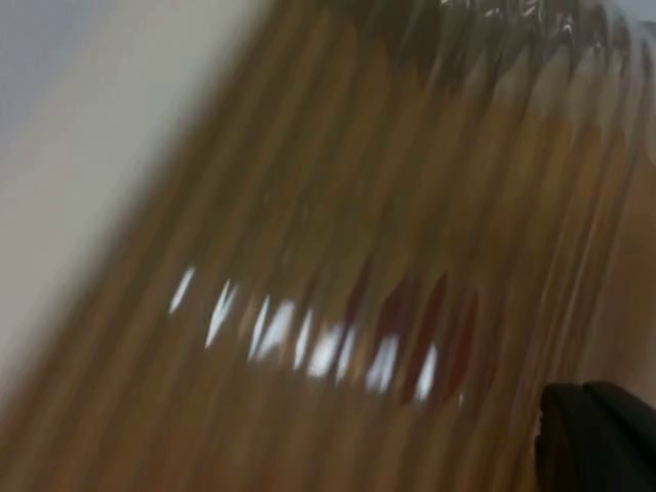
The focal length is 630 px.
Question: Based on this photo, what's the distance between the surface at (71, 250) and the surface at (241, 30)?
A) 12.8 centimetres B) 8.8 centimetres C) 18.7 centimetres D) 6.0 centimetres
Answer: C

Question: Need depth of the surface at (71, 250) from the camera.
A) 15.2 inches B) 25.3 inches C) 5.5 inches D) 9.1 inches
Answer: A

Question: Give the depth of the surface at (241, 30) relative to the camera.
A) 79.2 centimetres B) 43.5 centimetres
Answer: B

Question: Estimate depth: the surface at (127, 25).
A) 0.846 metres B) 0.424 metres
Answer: B

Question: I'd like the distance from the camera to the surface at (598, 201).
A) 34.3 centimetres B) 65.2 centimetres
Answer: A

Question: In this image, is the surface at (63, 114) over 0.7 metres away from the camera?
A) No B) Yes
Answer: A

